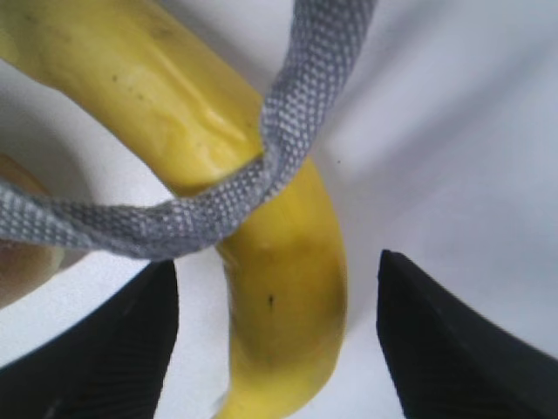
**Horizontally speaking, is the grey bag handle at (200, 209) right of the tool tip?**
No.

